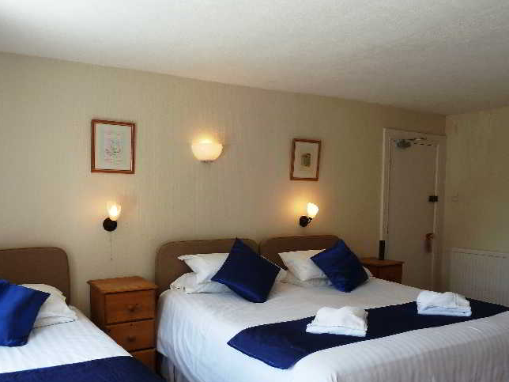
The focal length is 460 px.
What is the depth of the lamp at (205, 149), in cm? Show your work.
Edges: (190, 148), (223, 148)
Real span ≈ 27.3 cm
Span in pixels = 223 − 190 = 33 px
Distance from the camera = focal length × real span / span in pixels = 460 × 27.3 / 33 = 380.5 cm
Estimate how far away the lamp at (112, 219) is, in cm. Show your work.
Edges: (115, 203), (108, 232)
Real span ≈ 22.5 cm
Span in pixels = √((115 − 108)² + (232 − 203)²) = 30 px
Distance from the camera = focal length × real span / span in pixels = 460 × 22.5 / 30 = 345.0 cm
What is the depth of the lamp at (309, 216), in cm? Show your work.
Edges: (315, 203), (301, 227)
Real span ≈ 25.8 cm
Span in pixels = √((315 − 301)² + (227 − 203)²) = 28 px
Distance from the camera = focal length × real span / span in pixels = 460 × 25.8 / 28 = 423.9 cm
